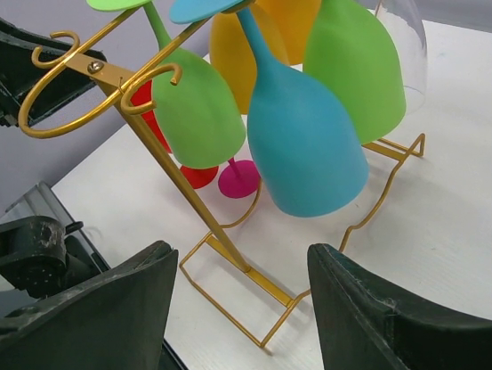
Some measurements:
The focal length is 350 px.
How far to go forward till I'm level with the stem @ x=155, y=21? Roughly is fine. 7in
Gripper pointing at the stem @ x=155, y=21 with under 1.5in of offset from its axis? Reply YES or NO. NO
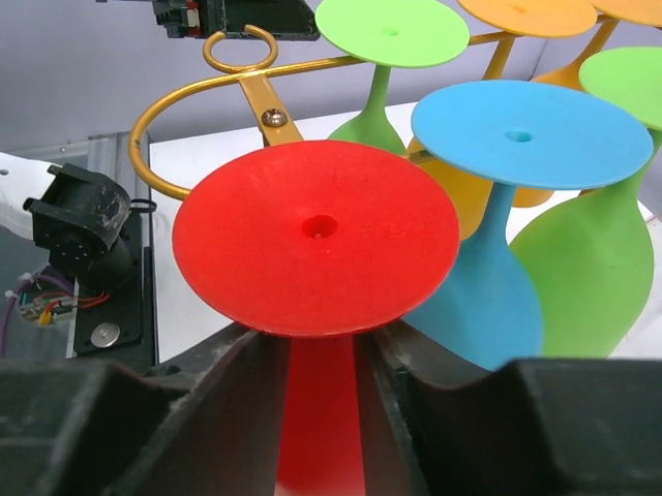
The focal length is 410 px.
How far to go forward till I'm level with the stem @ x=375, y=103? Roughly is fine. 5in
